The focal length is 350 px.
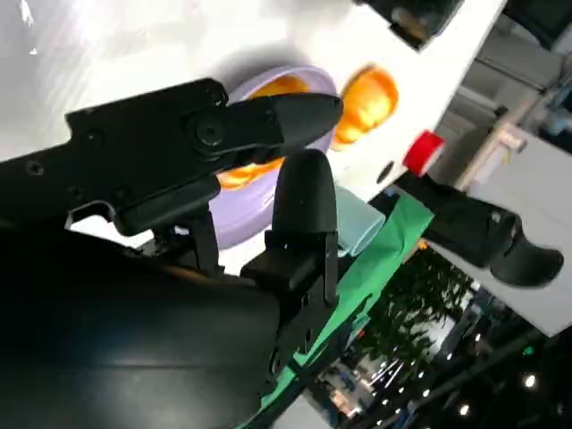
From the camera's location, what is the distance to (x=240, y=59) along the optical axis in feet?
0.836

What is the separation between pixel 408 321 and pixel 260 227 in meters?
4.210

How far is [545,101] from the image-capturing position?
1.807 metres

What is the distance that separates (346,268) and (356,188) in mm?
427

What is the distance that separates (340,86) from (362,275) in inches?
28.88

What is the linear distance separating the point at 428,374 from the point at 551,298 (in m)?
3.135

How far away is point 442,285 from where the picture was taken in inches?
159.52

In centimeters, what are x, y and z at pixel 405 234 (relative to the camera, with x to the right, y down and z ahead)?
(37.5, 5.4, 110.3)

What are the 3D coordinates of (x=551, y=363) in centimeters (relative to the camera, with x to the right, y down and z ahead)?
(324.4, 178.4, 423.6)

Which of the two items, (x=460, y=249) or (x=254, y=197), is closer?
(x=254, y=197)

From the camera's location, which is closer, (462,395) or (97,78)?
(97,78)

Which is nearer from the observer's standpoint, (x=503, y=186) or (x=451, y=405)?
(x=503, y=186)

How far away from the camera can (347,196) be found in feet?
1.747

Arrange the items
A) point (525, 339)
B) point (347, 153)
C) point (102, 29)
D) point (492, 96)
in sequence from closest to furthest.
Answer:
1. point (102, 29)
2. point (347, 153)
3. point (492, 96)
4. point (525, 339)

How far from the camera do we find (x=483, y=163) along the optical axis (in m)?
1.749

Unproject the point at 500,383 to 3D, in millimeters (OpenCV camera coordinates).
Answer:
(2793, 2168, 4510)

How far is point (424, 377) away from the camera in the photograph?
466.3 cm

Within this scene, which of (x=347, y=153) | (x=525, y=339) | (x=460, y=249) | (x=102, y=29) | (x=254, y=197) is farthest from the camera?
(x=525, y=339)

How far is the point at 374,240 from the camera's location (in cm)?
107.8

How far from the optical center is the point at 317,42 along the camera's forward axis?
0.306 m

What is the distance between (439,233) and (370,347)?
3.293 meters

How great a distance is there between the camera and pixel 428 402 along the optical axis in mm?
4677

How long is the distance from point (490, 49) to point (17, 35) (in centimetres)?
227.6
